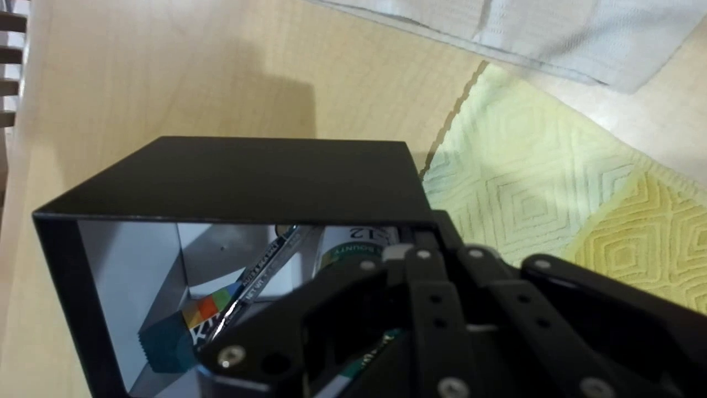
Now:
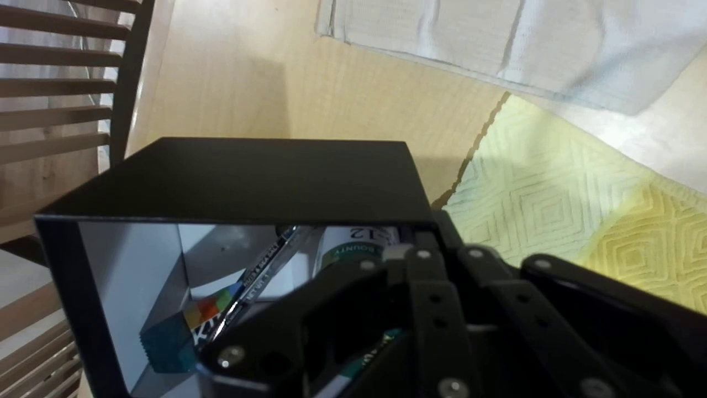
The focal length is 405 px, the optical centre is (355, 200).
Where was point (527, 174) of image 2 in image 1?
[506, 161]
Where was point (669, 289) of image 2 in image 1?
[660, 291]
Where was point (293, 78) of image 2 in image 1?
[223, 38]
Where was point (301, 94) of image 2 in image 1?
[235, 60]
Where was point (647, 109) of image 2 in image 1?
[644, 83]
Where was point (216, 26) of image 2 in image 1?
out of view
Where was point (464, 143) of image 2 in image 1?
[434, 123]
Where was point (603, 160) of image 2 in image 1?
[593, 143]
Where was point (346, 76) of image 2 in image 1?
[290, 38]
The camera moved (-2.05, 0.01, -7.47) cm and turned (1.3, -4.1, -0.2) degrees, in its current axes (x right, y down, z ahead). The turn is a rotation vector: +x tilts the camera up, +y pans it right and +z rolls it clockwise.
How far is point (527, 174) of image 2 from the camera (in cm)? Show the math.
In image 1: (506, 161)
Lens distortion: small
With the camera's turn undone = (506, 161) rotated by (-1.3, 4.1, 0.2) degrees = (540, 170)
Disparity in x = 540 - 527 = 13 px
Pixels from centre = 540 - 355 = 185 px
Depth = (focal length * move right - pixels from centre * move ahead) / disparity = (405 * (-2.05) - 185 * (-7.47)) / 13 = (-830.25 - (-1381.95)) / 13 = 551.7 / 13 = 42.4 cm
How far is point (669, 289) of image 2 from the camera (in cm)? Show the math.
In image 1: (660, 291)
Lens distortion: small
With the camera's turn undone = (660, 291) rotated by (-1.3, 4.1, 0.2) degrees = (710, 308)
Disparity in x = 710 - 669 = 41 px
Pixels from centre = 710 - 355 = 355 px
Depth = (focal length * move right - pixels from centre * move ahead) / disparity = (405 * (-2.05) - 355 * (-7.47)) / 41 = (-830.25 - (-2651.85)) / 41 = 1821.6 / 41 = 44.4 cm
